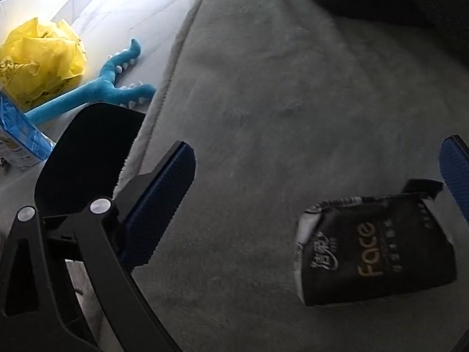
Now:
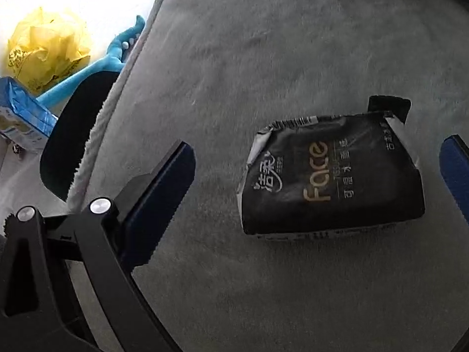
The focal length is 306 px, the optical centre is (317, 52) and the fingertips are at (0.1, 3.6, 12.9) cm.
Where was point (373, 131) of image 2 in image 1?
[413, 212]
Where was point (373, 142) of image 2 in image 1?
[414, 222]
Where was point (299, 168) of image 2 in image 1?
[350, 246]
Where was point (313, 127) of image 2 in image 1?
[359, 208]
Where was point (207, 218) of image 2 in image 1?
[257, 288]
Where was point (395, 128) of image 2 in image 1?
[431, 209]
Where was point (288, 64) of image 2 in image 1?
[322, 138]
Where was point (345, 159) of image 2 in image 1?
[391, 237]
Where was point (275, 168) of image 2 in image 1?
[329, 247]
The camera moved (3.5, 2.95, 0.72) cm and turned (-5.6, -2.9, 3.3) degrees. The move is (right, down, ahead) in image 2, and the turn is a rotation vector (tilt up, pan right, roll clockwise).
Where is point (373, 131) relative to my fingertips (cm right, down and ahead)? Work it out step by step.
Match in image 1: (413, 212)
Lens distortion: too large to triangulate
Estimated depth ≈ 12.6 cm
Right of the camera ≈ 2.4 cm
Down from the camera ≈ 3.4 cm
From the fingertips = (right, down, depth) − fingertips = (2.4, 3.4, 12.6) − (0.1, 3.6, 12.9) = (2.3, -0.2, -0.3) cm
If I closed now, would that point be between the fingertips? maybe
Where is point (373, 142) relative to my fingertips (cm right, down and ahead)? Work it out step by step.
Match in image 1: (414, 222)
Lens distortion: too large to triangulate
Estimated depth ≈ 12.1 cm
Right of the camera ≈ 2.3 cm
Down from the camera ≈ 3.7 cm
From the fingertips = (right, down, depth) − fingertips = (2.3, 3.7, 12.1) − (0.1, 3.6, 12.9) = (2.2, 0.1, -0.8) cm
If I closed now, would that point be between the fingertips? maybe
